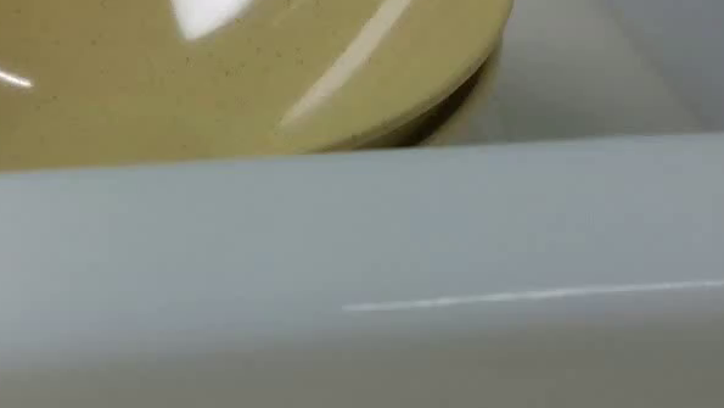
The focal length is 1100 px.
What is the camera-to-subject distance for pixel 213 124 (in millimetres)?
347

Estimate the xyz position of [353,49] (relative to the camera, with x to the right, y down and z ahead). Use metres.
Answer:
(-0.003, -0.047, 0.337)

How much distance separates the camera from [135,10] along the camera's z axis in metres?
0.362

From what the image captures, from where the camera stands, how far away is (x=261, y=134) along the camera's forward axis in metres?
0.339

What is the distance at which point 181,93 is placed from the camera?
355 millimetres

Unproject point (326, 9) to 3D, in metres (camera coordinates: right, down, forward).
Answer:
(-0.011, -0.061, 0.348)

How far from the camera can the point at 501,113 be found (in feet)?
1.421

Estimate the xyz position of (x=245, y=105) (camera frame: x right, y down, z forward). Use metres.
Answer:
(-0.037, -0.031, 0.348)

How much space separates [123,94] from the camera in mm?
354

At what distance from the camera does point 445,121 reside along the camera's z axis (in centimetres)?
24.1

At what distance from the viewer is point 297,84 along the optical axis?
34.4 centimetres

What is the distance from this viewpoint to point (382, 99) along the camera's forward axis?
313 millimetres
